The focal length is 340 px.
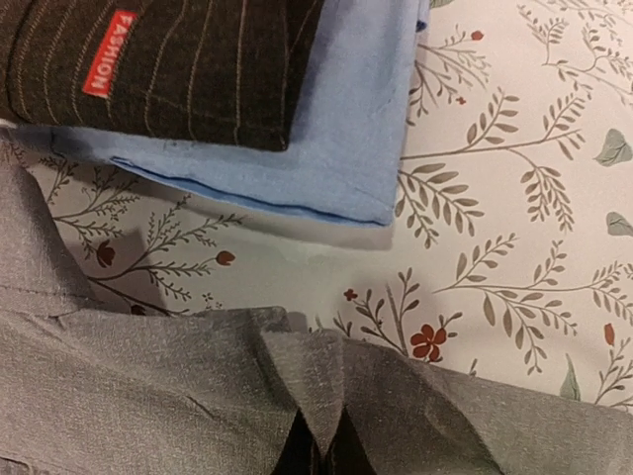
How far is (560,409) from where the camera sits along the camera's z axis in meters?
0.092

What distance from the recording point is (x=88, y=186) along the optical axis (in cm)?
13.4

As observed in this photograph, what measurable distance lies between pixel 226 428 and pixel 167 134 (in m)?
0.087

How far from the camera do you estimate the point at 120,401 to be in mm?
94

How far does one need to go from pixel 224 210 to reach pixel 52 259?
0.070m

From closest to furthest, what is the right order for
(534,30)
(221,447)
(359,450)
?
(359,450)
(221,447)
(534,30)

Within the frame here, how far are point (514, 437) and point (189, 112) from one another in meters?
0.138

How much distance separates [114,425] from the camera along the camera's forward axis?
0.092 meters

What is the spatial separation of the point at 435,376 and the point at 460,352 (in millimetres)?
14

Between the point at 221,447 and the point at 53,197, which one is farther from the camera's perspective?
the point at 53,197

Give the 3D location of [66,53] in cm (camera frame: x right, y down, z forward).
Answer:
(-6.6, -4.8, 6.3)

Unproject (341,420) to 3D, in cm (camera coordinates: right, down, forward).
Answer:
(0.6, 4.6, 7.6)

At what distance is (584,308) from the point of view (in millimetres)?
105

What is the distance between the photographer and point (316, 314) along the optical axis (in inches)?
4.52

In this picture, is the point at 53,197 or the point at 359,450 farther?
the point at 53,197

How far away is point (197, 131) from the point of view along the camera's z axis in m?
0.075

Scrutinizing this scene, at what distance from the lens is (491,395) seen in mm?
94
